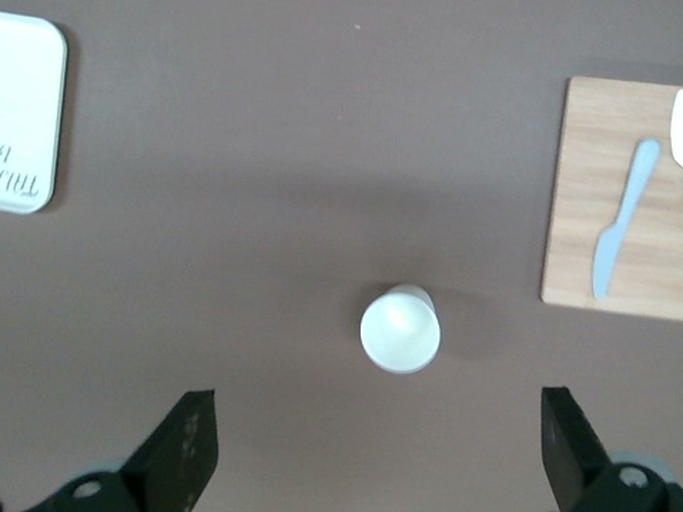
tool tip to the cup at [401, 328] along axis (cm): 37
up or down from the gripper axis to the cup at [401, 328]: down
